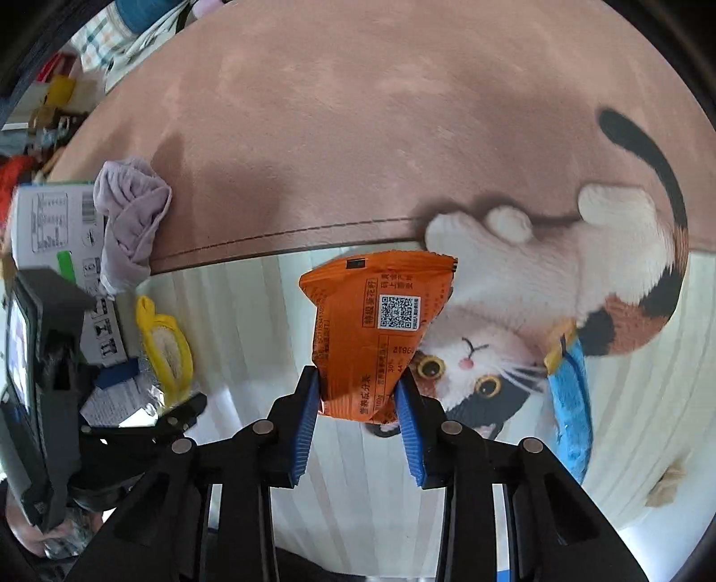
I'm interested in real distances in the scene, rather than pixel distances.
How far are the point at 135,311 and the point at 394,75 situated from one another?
0.288m

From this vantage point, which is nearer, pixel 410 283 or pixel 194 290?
pixel 410 283

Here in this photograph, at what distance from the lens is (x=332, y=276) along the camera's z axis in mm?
111

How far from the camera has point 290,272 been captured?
0.557 ft

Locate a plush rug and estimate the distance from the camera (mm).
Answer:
[358,134], 139 mm

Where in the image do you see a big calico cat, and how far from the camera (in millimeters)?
[537, 313], 144 millimeters

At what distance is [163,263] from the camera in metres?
0.189

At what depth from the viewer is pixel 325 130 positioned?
142 mm

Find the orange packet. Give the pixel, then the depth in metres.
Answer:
(376,323), 0.104 metres

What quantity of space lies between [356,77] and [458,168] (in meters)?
0.085

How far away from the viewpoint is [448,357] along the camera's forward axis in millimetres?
163

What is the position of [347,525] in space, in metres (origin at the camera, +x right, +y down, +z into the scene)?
(-0.010, 0.250, 0.237)

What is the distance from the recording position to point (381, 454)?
0.639 feet

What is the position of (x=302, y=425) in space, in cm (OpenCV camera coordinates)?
(-1.6, 3.7, 7.7)

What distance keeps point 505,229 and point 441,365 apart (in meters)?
0.092

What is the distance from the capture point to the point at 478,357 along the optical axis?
0.523 ft

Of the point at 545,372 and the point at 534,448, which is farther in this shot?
the point at 545,372

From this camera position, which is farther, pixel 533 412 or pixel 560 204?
pixel 533 412

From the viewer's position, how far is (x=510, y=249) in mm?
139

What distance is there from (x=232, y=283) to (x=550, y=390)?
0.787ft
